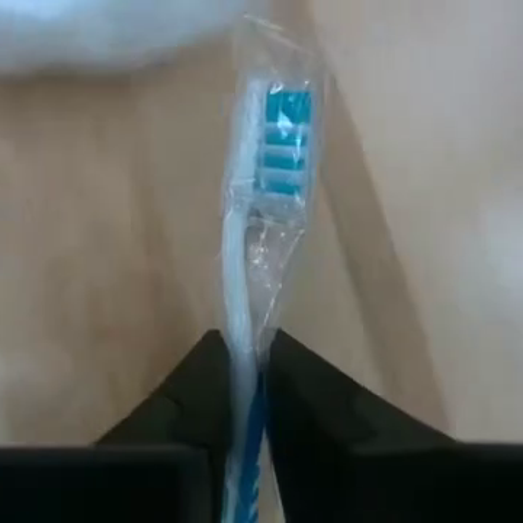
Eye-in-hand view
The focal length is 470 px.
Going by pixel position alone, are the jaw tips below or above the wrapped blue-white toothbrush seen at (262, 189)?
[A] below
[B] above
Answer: A
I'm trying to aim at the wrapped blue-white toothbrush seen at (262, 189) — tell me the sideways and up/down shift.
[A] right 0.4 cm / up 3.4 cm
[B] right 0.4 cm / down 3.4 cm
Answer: A
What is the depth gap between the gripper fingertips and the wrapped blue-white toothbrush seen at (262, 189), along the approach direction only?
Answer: 1.8 cm
